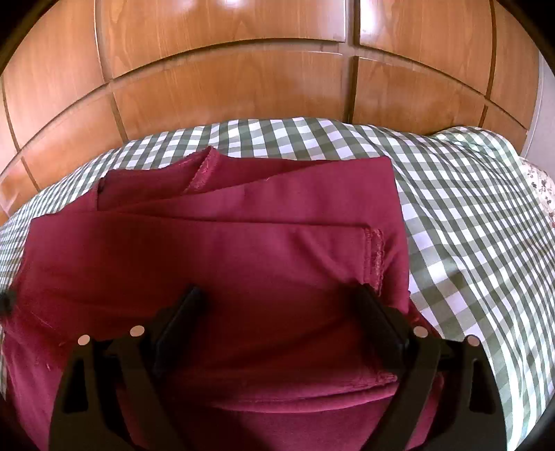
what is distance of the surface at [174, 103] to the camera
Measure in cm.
The range from the camera to the surface at [174, 103] is 27.2 centimetres.
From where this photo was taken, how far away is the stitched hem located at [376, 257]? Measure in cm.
From the viewpoint of this photo, the stitched hem located at [376, 257] is 11.4 centimetres away.
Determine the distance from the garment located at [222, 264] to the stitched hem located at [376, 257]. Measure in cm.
As the crow flies, the garment located at [222, 264] to the stitched hem located at [376, 257] is 8.8 centimetres.
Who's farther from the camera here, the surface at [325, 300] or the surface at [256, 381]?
Depth comparison of the surface at [325, 300] and the surface at [256, 381]: the farther is the surface at [325, 300].
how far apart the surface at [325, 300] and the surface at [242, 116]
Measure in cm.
Measured point to point, the surface at [325, 300] and the surface at [242, 116] are 31.2 centimetres apart.
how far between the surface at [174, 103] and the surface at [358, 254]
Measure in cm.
The vector from the surface at [174, 103] to the surface at [358, 254] has a length of 34.4 centimetres.
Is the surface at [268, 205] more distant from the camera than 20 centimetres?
no
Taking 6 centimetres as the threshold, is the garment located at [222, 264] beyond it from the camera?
yes
